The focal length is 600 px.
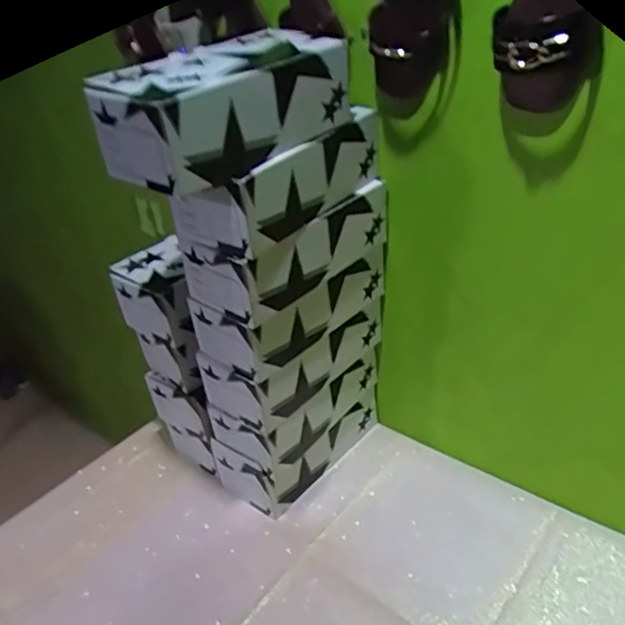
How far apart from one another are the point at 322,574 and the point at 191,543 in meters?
0.234

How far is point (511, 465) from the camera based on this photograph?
91.7cm

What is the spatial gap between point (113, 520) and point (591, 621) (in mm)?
708

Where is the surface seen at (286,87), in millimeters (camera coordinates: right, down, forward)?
(-27, -236, 625)

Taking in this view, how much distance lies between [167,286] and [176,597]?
1.470 ft

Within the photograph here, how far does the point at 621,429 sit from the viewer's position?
0.759 m

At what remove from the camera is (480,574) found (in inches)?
31.15

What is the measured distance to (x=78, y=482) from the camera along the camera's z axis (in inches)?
41.11

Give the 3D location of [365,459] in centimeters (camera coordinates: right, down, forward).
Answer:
(8.9, 24.8, 100.7)

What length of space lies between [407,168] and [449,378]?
1.093ft

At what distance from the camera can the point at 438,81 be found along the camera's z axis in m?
0.700

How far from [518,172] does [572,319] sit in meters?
0.202

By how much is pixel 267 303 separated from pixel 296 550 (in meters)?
0.393

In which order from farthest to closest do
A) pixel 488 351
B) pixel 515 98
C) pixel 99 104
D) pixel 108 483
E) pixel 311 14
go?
pixel 108 483
pixel 488 351
pixel 311 14
pixel 515 98
pixel 99 104

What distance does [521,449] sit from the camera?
0.891 metres

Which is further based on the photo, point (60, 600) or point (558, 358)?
point (60, 600)

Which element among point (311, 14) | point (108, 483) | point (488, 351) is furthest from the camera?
point (108, 483)

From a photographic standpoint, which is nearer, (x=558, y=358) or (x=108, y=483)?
(x=558, y=358)

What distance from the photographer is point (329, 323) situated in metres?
0.839

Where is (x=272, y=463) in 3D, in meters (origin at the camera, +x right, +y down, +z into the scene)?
(-0.057, 0.216, 0.853)

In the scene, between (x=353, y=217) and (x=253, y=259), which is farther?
(x=353, y=217)

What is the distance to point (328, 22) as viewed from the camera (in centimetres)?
74.7

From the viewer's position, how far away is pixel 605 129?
60.2 centimetres
